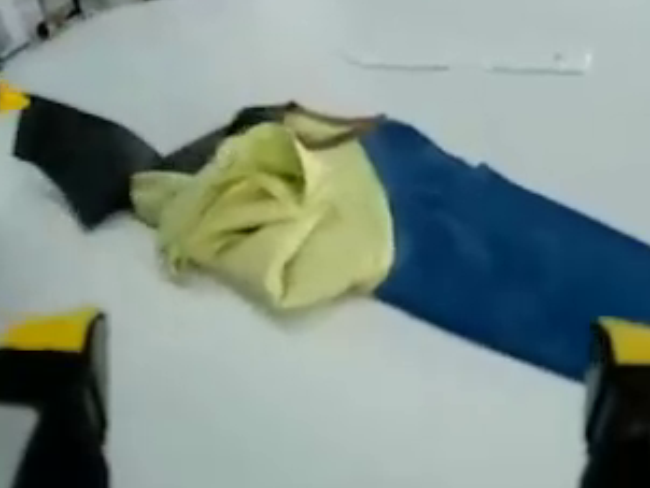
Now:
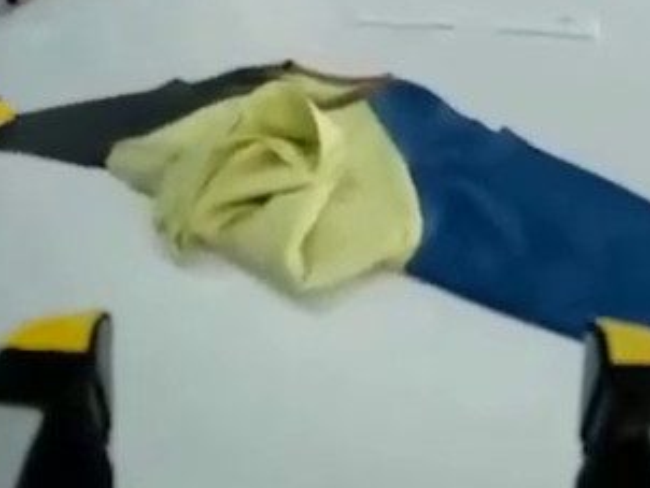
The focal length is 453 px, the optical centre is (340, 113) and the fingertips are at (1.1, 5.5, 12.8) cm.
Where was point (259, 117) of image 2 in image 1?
[253, 155]
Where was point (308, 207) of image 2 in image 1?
[292, 237]
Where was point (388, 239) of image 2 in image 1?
[361, 266]
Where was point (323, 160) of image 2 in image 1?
[309, 194]
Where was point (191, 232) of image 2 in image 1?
[188, 257]
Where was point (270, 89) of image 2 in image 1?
[262, 130]
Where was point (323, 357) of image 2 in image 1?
[295, 370]
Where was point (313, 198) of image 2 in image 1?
[297, 229]
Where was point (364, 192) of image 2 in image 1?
[345, 223]
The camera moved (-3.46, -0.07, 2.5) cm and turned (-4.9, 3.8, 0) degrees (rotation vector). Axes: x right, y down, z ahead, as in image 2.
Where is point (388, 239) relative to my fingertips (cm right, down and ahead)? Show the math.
In image 1: (361, 266)
Lens distortion: small
Corrected for the turn = (361, 266) rotated by (4.9, -3.8, 0) degrees = (331, 224)
Shift in x = 331 - 388 = -57 px
Pixels from centre = 331 - 340 = -9 px
Depth = (focal length * move right - pixels from centre * move ahead) / shift = (453 * (-3.46) - (-9) * 2.5) / (-57) = (-1567.38 - (-22.5)) / (-57) = -1544.88 / (-57) = 27.1 cm
Right of the camera ~ 2.9 cm
Down from the camera ~ 7.8 cm
Offset = (right, down, depth) - fingertips = (2.9, 7.8, 27.1) - (1.1, 5.5, 12.8) = (1.8, 2.3, 14.3) cm
Between the fingers? no
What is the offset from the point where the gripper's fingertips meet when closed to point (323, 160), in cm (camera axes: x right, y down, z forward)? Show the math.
In image 1: (309, 194)
Lens distortion: small
Corrected for the turn = (309, 194) rotated by (4.9, -3.8, 0) degrees = (279, 155)
Shift in x = 279 - 323 = -44 px
Pixels from centre = 279 - 340 = -61 px
Depth = (focal length * move right - pixels from centre * move ahead) / shift = (453 * (-3.46) - (-61) * 2.5) / (-44) = (-1567.38 - (-152.5)) / (-44) = -1414.88 / (-44) = 32.2 cm
Right of the camera = (x - centre x) * depth / focal length = (323 - 340) * 32.2 / 453 = -1.2 cm
Down from the camera = (y - centre y) * depth / focal length = (160 - 113) * 32.2 / 453 = 3.3 cm
Offset = (right, down, depth) - fingertips = (-1.2, 3.3, 32.2) - (1.1, 5.5, 12.8) = (-2.3, -2.2, 19.4) cm
Between the fingers? no
